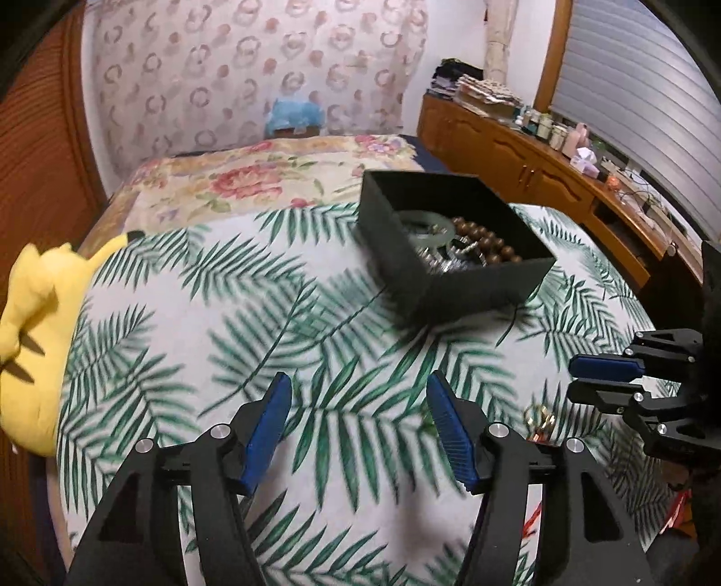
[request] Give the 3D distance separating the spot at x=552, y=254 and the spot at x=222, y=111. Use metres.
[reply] About 1.979 m.
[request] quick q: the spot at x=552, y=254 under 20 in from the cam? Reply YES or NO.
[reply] YES
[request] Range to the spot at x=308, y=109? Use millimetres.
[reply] Looks like 1496 mm.
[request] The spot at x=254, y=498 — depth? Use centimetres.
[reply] Approximately 11.3 cm.
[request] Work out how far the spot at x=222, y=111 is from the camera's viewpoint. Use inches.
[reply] I'd estimate 51.5 in.
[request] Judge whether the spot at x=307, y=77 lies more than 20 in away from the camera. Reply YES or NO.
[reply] YES
